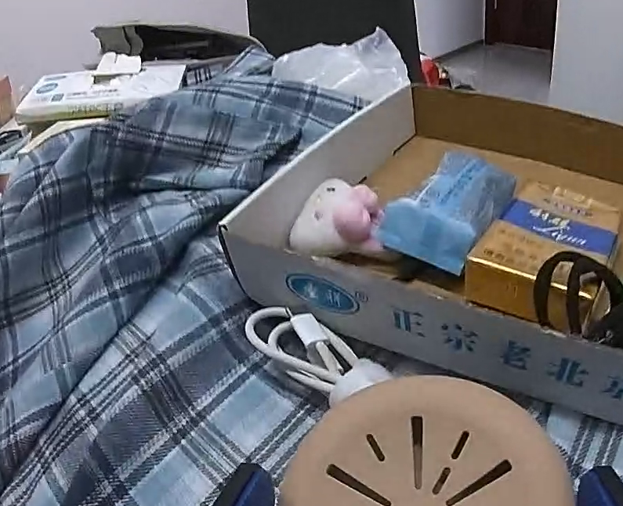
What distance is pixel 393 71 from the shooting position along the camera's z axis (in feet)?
1.384

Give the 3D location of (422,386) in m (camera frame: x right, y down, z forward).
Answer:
(0.029, 0.036, 0.122)

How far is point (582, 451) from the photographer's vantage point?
12.9 cm

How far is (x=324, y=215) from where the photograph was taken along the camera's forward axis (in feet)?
0.708

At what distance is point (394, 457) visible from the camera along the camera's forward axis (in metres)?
0.114

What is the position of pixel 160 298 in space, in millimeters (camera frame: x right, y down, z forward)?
(-79, 20, 241)

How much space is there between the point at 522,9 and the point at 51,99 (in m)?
4.004

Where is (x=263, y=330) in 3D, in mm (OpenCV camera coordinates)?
(-20, 30, 192)

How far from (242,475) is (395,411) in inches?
1.72

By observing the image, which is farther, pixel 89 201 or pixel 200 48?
pixel 200 48

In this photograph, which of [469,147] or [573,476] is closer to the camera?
[573,476]

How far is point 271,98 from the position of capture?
31.7 cm

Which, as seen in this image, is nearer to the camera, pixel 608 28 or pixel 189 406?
pixel 189 406

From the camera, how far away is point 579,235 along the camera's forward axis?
187 mm

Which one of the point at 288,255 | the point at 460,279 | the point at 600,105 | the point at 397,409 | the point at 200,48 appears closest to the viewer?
the point at 397,409

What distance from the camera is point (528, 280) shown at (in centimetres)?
16.4

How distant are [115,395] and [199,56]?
1.442ft

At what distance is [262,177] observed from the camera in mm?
287

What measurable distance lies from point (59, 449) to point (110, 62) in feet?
1.369

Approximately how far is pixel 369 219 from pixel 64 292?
184 millimetres

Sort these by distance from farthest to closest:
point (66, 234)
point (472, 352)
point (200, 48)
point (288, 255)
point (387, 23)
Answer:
point (387, 23), point (200, 48), point (66, 234), point (288, 255), point (472, 352)

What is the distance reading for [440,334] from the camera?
0.154 m

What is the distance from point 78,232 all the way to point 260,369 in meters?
0.178
